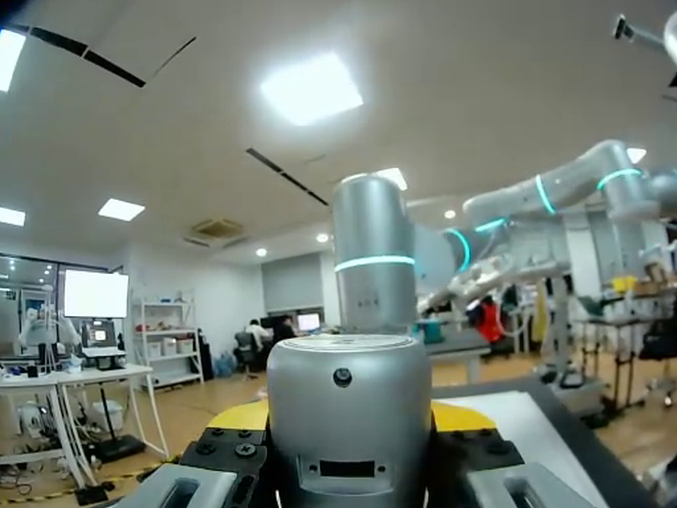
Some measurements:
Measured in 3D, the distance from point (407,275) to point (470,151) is 302.8 cm.
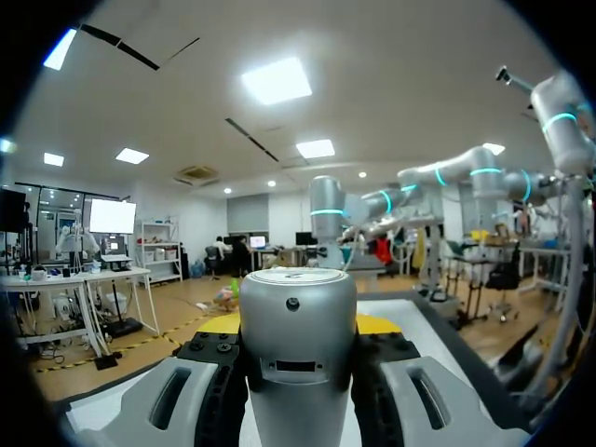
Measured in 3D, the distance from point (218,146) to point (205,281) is 321.2 cm.
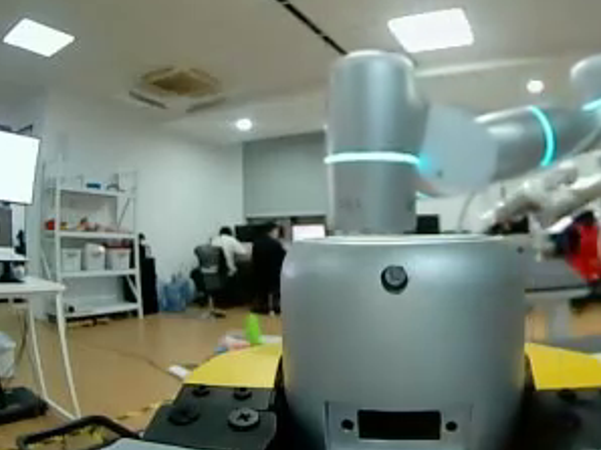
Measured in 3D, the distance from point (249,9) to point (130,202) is 317.4 cm.
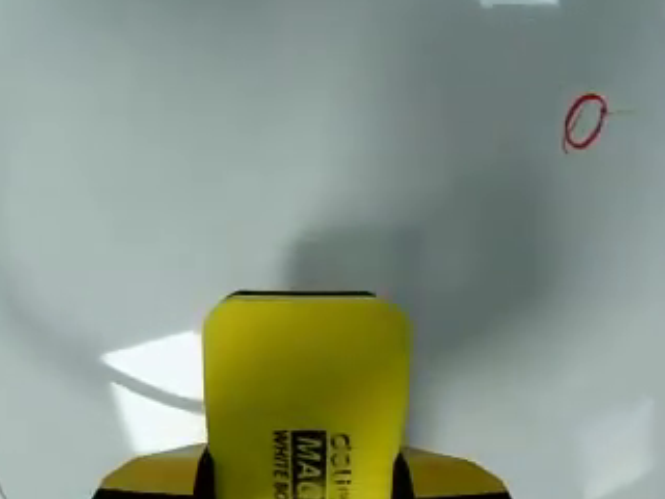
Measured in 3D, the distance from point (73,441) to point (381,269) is 15.8 cm.
